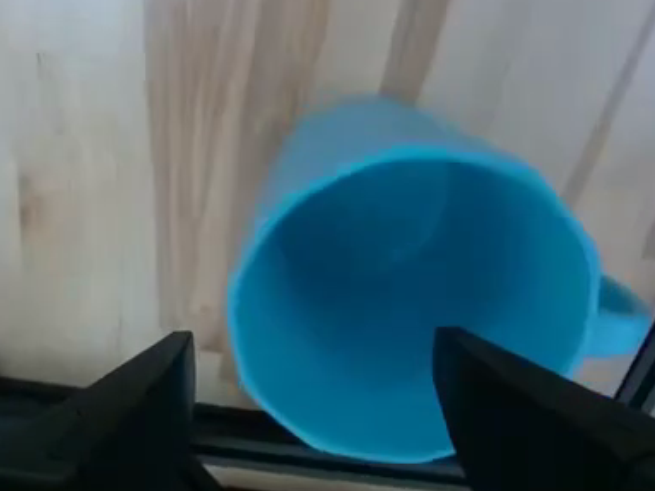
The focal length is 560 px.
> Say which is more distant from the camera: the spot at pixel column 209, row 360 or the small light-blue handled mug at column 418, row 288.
The spot at pixel column 209, row 360.
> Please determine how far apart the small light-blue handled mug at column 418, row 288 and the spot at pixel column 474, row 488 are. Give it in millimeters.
122 mm.
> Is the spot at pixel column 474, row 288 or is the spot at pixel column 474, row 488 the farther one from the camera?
The spot at pixel column 474, row 288.
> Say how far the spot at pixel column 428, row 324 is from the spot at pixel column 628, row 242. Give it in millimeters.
103 mm.
